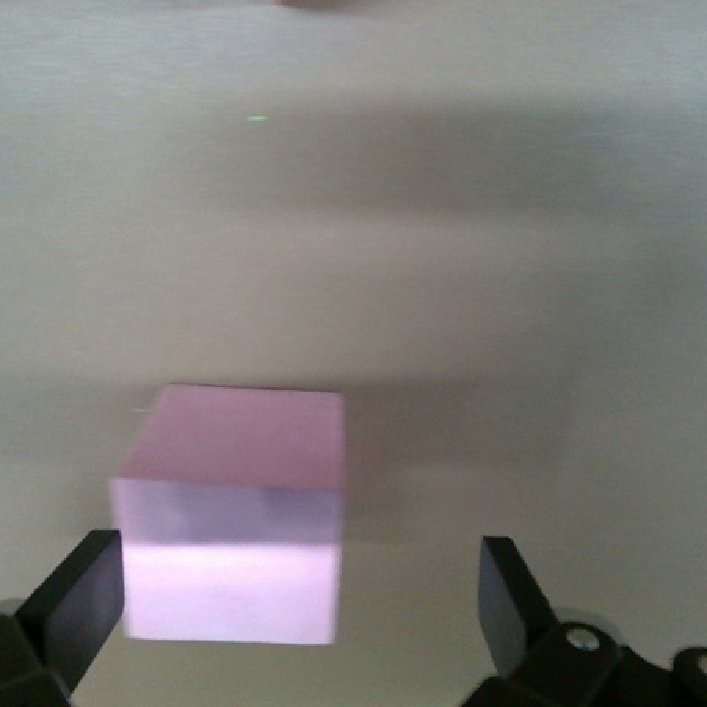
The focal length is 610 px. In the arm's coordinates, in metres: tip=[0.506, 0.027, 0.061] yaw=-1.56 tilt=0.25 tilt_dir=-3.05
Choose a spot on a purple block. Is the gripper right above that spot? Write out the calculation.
Purple block: at (229, 483)
Where the gripper would land: (303, 540)
Offset right in the picture ≈ -0.021 m
Offset up in the picture ≈ 0.019 m
Picture right, in the arm's axes = (cos(yaw), sin(yaw)) = (cos(-1.56), sin(-1.56)) = (0.011, -1.000)
Picture up, in the arm's axes = (-sin(yaw), cos(yaw)) = (1.000, 0.011)
Move = offset right · picture right + offset up · picture up = -0.021 · (0.011, -1.000) + 0.019 · (1.000, 0.011) = (0.019, 0.021) m
Goal = tip + move = (0.506, 0.027) + (0.019, 0.021) = (0.525, 0.048) m
Length of the move = √(0.019² + 0.021²) = 0.028 m
Lined up (within 0.02 m)? 0.028 ≥ 0.02, so no
